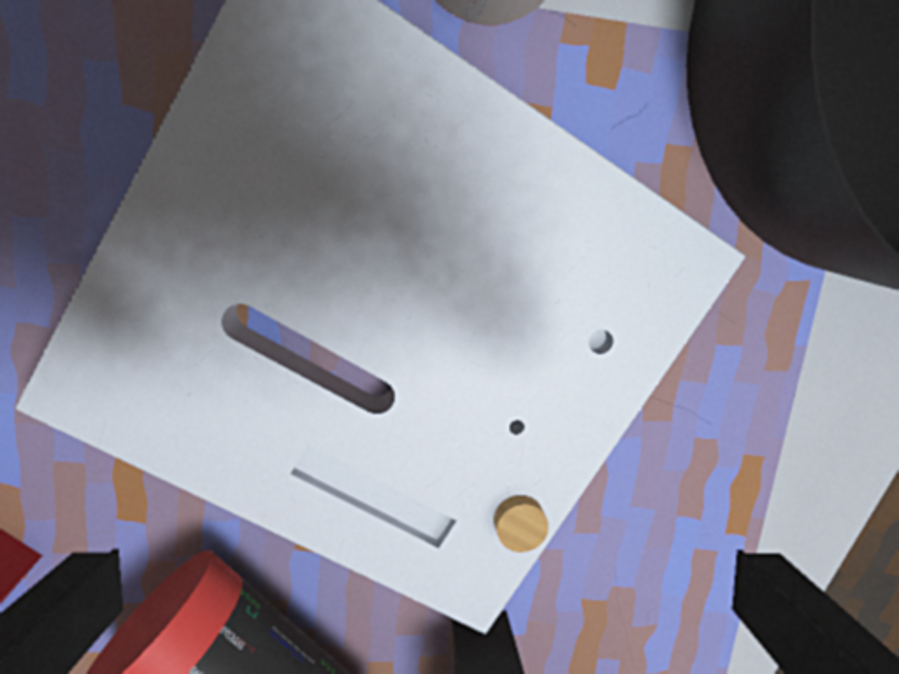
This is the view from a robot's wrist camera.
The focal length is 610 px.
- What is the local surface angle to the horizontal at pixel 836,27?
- 0 deg
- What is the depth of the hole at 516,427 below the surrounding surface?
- 1.1 cm
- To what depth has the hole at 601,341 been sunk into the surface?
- 0.8 cm
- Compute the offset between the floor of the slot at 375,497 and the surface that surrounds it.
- 0.6 cm
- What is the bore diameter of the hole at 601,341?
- 0.9 cm
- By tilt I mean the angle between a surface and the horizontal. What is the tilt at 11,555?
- 90 deg
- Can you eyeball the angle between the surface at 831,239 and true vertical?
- 2 deg
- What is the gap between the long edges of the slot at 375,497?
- 1.3 cm
